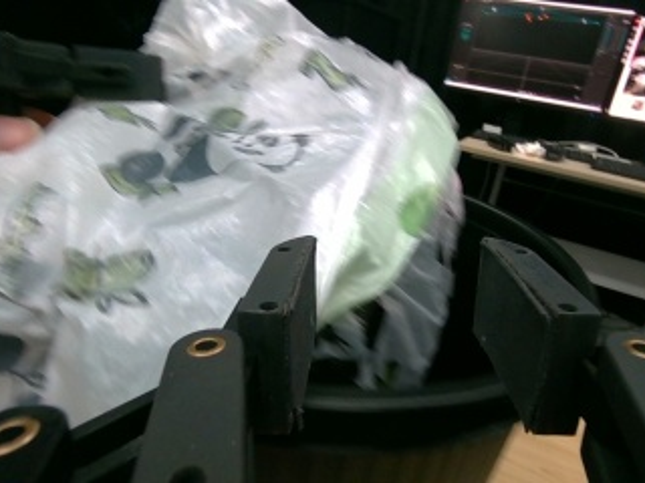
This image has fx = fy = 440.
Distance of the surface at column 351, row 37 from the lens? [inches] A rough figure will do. About 61 in
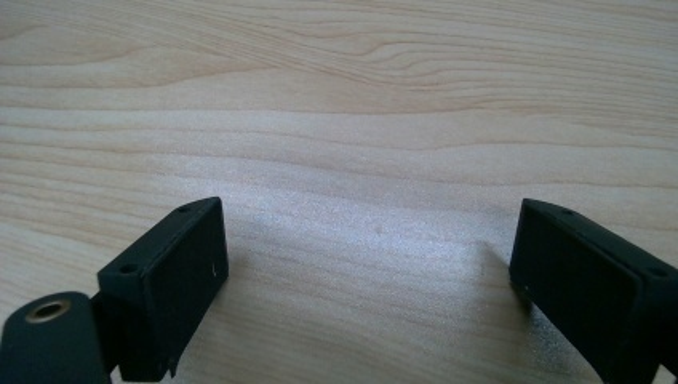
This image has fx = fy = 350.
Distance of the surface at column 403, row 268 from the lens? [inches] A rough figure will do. About 4 in
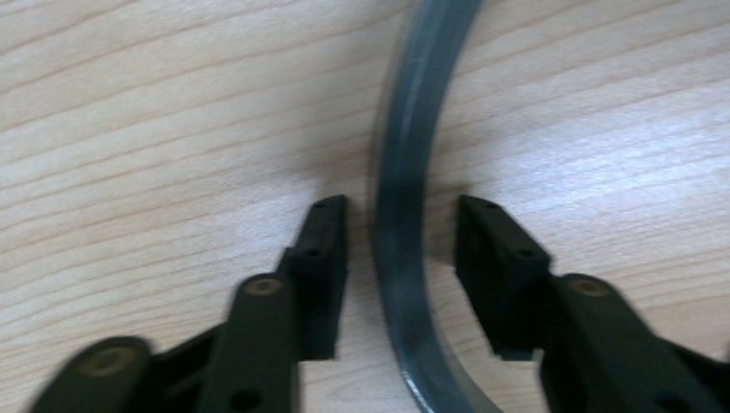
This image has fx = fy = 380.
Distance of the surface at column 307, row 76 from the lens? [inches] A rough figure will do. About 4 in
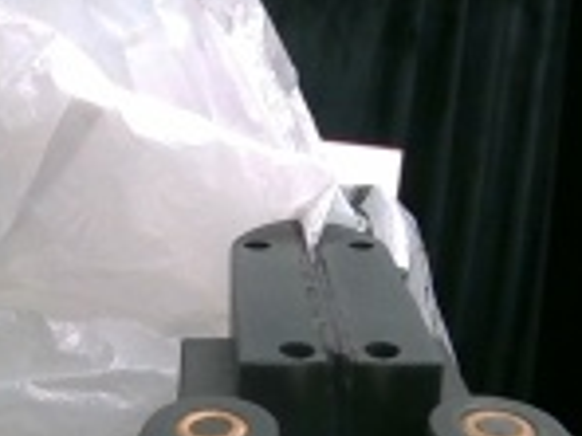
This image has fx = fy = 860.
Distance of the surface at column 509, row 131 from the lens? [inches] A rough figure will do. About 105 in
